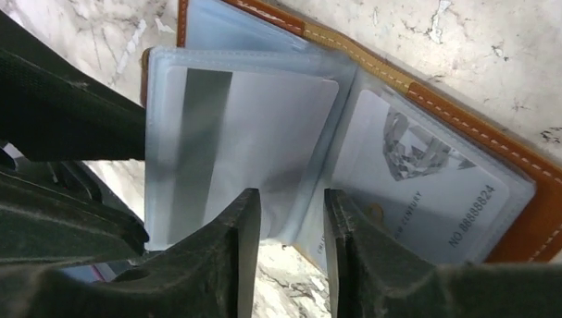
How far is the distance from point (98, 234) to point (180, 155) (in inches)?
1.36

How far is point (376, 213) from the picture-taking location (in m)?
0.133

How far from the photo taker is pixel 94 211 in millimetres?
113

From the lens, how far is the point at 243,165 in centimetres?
14.3

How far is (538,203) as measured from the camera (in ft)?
0.326

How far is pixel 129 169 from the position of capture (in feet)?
1.072

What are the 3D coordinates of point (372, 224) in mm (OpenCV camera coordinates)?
(24, 17, 103)

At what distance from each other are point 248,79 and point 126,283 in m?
0.072

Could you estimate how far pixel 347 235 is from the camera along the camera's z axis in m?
0.096

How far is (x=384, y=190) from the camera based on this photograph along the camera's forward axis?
128 millimetres

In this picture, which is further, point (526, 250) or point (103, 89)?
point (103, 89)

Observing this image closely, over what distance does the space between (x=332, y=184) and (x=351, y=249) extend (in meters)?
0.059

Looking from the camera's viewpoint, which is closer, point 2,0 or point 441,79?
point 441,79

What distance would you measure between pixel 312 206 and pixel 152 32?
137mm

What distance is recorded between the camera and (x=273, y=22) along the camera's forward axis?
138 millimetres

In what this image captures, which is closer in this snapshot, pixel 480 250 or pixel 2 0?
pixel 480 250

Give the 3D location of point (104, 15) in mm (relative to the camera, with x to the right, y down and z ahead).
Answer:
(-113, -93, 262)
